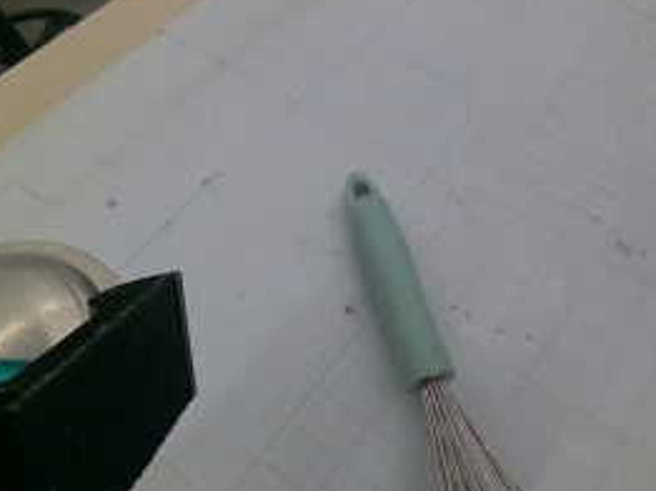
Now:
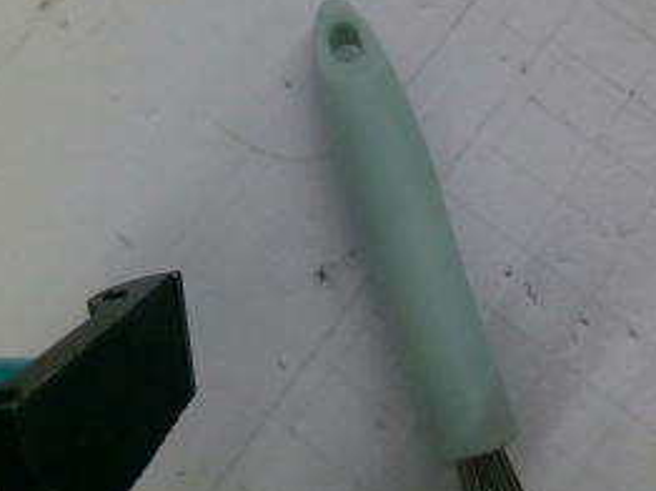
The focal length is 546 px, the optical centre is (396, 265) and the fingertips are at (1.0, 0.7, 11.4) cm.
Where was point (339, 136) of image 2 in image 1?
[358, 233]
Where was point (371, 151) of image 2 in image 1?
[374, 238]
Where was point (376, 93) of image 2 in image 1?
[377, 212]
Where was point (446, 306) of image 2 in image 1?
[413, 307]
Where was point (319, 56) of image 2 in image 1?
[347, 198]
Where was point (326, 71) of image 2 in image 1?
[351, 203]
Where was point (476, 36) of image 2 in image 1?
[433, 188]
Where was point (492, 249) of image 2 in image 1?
[444, 293]
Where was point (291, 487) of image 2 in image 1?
[328, 427]
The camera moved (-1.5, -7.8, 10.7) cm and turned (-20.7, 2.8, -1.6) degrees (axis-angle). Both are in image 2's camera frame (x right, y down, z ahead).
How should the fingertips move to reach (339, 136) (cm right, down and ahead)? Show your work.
Match in image 1: (358, 233)
Lens distortion: small
With the camera's turn undone = (358, 233) rotated by (20.7, -2.8, 1.6) degrees = (330, 19)
Shift in y = 19 − 136 = -117 px
Pixels from centre = 19 − 265 = -246 px
Depth = (focal length × move down − pixels from centre × move ahead) ÷ shift = (546 × (-7.8) − (-246) × 10.7) ÷ (-117) = (-4258.8 − (-2632.2)) ÷ (-117) = -1626.6 ÷ (-117) = 13.9 cm
Right of the camera = (x − centre x) × depth ÷ focal length = (339 − 396) × 13.9 ÷ 546 = -1.5 cm
Down from the camera = (y − centre y) × depth ÷ focal length = (136 − 265) × 13.9 ÷ 546 = -3.3 cm
Offset = (right, down, depth) − fingertips = (-1.5, -3.3, 13.9) − (1.0, 0.7, 11.4) = (-2.5, -4.0, 2.5) cm
Between the fingers? no
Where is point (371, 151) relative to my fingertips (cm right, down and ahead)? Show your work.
Match in image 1: (374, 238)
Lens distortion: small
With the camera's turn undone = (374, 238) rotated by (20.7, -2.8, 1.6) degrees = (348, 26)
Shift in y = 26 − 151 = -125 px
Pixels from centre = 26 − 265 = -239 px
Depth = (focal length × move down − pixels from centre × move ahead) ÷ shift = (546 × (-7.8) − (-239) × 10.7) ÷ (-125) = (-4258.8 − (-2557.3)) ÷ (-125) = -1701.5 ÷ (-125) = 13.6 cm
Right of the camera = (x − centre x) × depth ÷ focal length = (371 − 396) × 13.6 ÷ 546 = -0.6 cm
Down from the camera = (y − centre y) × depth ÷ focal length = (151 − 265) × 13.6 ÷ 546 = -2.8 cm
Offset = (right, down, depth) − fingertips = (-0.6, -2.8, 13.6) − (1.0, 0.7, 11.4) = (-1.6, -3.5, 2.2) cm
Between the fingers? no
